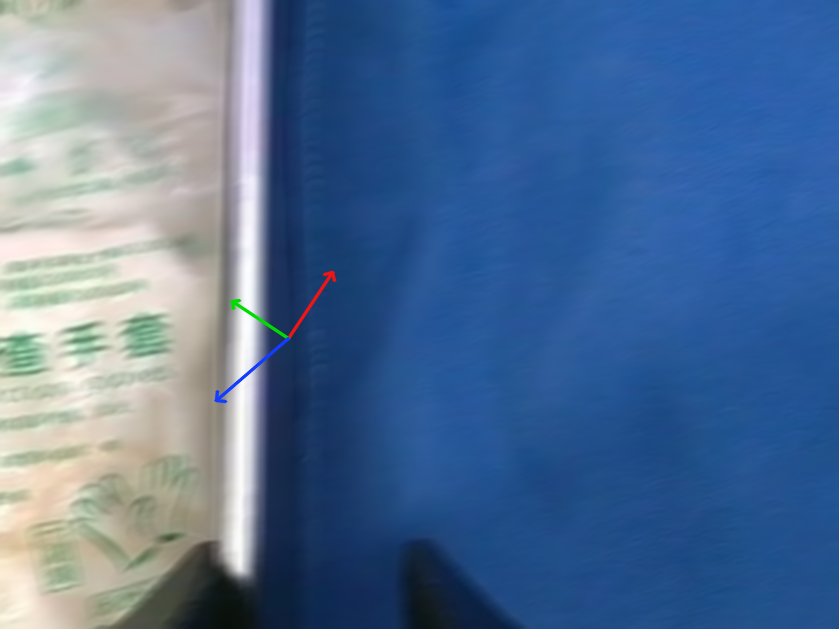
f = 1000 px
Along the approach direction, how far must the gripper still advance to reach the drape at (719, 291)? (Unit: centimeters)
Something like 3.0 centimeters.
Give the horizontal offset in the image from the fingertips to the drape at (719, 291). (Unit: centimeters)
Looks like 5.9 centimeters to the right.
